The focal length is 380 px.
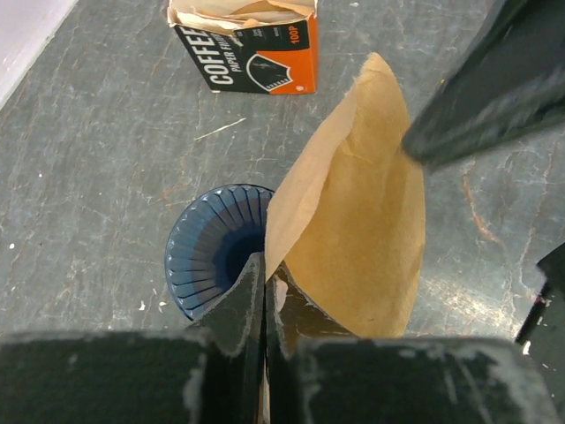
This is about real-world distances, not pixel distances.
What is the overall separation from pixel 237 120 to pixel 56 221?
26.6 cm

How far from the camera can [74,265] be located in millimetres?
460

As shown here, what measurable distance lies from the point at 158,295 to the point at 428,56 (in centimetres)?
42.2

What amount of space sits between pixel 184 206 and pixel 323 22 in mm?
290

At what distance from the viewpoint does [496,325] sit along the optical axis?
1.247 feet

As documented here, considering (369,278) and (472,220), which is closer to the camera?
(369,278)

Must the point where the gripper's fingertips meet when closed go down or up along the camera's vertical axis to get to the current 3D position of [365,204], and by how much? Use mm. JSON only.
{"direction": "up", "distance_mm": 22}

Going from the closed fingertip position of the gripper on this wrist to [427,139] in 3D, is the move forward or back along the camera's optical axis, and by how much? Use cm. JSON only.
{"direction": "back", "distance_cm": 6.6}

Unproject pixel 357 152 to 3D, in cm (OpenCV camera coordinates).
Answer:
(2.6, -2.1, 13.3)

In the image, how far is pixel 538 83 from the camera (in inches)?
2.54

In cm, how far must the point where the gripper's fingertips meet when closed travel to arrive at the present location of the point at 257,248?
15.2

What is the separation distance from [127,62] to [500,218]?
0.500m

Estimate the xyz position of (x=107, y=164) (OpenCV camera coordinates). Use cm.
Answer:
(-22.6, -6.1, 48.4)

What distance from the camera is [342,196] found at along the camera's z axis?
0.138 m

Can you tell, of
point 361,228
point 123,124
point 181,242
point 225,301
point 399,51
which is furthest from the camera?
point 123,124

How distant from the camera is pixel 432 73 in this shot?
0.448 metres

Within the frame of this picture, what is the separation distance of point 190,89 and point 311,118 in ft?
0.538

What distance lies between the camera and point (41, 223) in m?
0.480

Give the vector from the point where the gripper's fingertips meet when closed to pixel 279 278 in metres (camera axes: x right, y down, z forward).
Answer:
(0.006, 0.001, -0.036)

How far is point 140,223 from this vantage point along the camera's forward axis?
459mm

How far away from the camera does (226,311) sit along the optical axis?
88mm

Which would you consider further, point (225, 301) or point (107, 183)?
point (107, 183)

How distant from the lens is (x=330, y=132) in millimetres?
131

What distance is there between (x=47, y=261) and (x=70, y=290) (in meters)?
0.051

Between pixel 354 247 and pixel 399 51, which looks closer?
pixel 354 247

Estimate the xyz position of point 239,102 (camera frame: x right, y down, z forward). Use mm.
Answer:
(-54, -137, 476)

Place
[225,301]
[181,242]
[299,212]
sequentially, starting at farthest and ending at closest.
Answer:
[181,242], [299,212], [225,301]
